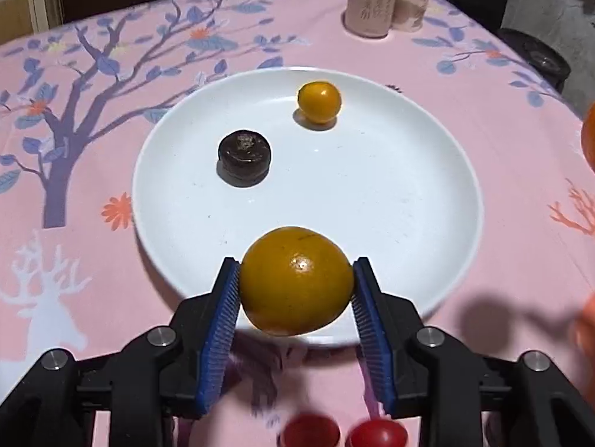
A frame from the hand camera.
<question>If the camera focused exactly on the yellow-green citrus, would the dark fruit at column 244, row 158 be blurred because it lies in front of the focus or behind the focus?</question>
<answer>Behind the focus.</answer>
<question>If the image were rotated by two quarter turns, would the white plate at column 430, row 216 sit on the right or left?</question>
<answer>Left.</answer>
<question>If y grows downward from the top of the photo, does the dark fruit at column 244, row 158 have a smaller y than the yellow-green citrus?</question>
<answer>Yes.</answer>
